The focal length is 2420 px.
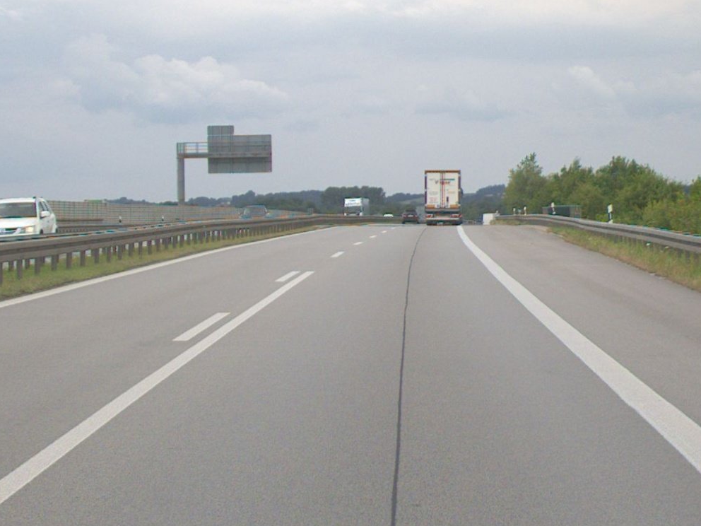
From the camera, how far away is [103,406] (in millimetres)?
17009

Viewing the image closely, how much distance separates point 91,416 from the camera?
1636cm

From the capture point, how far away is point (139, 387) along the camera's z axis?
18652mm

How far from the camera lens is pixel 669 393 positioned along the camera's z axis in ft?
61.0

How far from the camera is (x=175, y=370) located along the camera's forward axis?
20559 millimetres

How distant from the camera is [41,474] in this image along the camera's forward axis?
43.1ft

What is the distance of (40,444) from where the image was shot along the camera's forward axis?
47.8 feet
